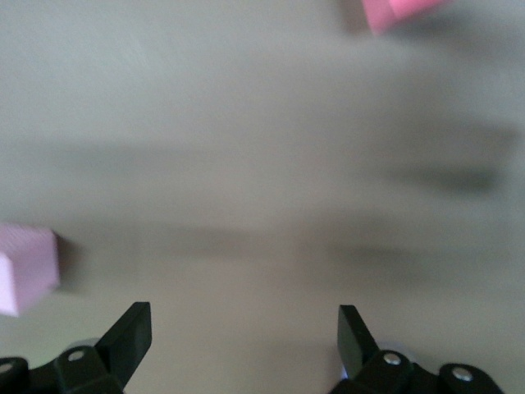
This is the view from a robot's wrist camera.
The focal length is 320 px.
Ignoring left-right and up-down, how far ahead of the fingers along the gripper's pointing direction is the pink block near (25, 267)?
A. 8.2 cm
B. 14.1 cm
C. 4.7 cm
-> B
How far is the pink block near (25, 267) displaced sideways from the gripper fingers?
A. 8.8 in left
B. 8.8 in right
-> A
